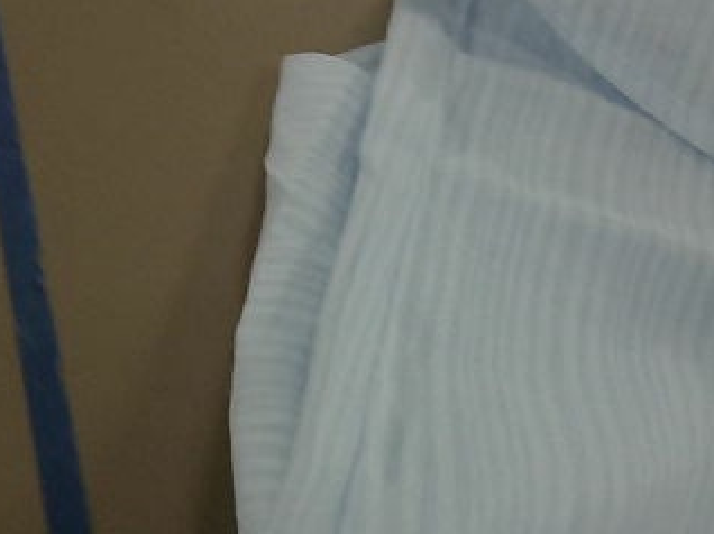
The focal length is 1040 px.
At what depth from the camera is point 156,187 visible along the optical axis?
0.886 feet

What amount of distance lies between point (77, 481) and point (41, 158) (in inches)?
3.58

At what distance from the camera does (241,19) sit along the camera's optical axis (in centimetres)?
29.9

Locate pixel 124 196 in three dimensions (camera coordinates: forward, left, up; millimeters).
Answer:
(268, 61, 19)

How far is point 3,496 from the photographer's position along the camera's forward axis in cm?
22.7

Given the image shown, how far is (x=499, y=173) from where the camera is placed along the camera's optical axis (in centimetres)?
27.0

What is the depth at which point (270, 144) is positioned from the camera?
0.273 m

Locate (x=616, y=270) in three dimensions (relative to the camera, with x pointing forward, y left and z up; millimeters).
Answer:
(258, -61, -1)

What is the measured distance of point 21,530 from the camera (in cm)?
22.4

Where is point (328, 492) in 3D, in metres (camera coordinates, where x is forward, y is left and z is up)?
(0.224, 0.006, -0.048)

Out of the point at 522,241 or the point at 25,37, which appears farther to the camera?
the point at 25,37

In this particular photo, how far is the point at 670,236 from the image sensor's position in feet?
0.861

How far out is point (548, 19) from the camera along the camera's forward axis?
0.294 metres

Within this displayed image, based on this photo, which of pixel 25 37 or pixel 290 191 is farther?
pixel 25 37

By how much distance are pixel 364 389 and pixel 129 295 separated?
63 mm

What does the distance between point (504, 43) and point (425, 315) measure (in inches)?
3.42

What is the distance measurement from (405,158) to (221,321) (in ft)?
0.208

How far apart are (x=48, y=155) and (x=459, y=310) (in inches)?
4.55

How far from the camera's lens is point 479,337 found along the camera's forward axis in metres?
0.248

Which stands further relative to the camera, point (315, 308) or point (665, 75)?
point (665, 75)

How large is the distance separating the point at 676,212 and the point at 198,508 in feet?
0.448
